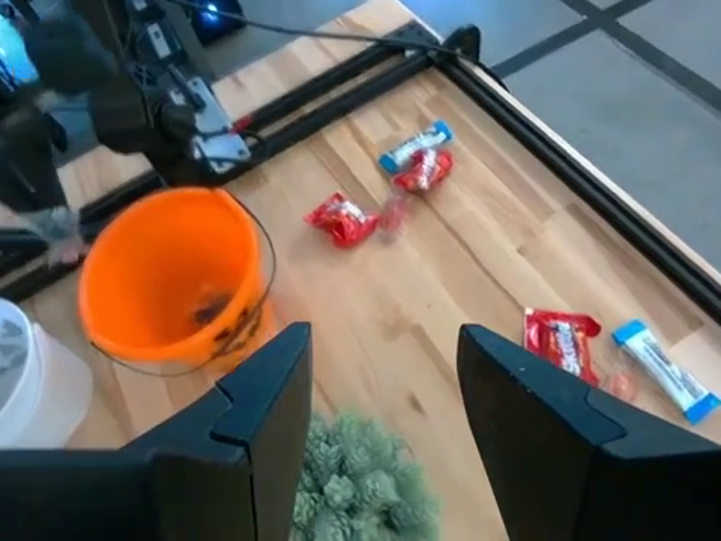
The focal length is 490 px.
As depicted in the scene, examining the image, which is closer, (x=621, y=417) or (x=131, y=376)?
(x=621, y=417)

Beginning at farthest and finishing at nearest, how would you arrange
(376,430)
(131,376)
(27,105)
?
(131,376) → (376,430) → (27,105)

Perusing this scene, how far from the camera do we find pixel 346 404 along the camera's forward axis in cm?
47.7

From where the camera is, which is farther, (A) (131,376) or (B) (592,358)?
(A) (131,376)

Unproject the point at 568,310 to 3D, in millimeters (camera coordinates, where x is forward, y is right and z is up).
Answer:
(485, 205, -39)

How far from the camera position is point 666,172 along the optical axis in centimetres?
149.9

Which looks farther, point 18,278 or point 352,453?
point 18,278

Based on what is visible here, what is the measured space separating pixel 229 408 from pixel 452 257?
18.93 inches

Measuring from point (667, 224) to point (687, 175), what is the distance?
200mm

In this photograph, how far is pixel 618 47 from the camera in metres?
1.772

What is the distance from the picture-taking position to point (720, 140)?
152.5 cm

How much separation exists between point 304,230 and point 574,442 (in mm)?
527

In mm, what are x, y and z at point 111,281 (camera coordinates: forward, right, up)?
(452, -233, -10)

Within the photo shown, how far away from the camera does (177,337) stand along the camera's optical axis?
1.699ft

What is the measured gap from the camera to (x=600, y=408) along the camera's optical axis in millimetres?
69

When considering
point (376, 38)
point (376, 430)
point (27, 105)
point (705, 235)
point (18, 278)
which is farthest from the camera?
point (705, 235)

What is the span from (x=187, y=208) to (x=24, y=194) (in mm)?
156

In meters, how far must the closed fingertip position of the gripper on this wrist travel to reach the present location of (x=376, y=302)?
0.413

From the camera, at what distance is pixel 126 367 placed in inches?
21.02

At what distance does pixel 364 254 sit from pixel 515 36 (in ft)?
5.591

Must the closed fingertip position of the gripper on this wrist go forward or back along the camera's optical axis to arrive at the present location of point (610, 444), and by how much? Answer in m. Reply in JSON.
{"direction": "back", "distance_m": 0.049}

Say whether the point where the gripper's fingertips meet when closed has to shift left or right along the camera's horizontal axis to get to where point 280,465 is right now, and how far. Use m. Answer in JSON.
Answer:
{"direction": "left", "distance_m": 0.020}

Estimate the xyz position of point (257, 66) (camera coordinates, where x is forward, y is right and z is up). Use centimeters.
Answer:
(72.9, -15.5, 30.6)

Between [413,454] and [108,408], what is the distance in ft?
1.066

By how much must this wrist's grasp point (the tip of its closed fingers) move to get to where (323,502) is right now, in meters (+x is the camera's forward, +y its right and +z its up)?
(0.211, -0.033, -0.134)

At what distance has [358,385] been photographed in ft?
1.590

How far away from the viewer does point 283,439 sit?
0.072 metres
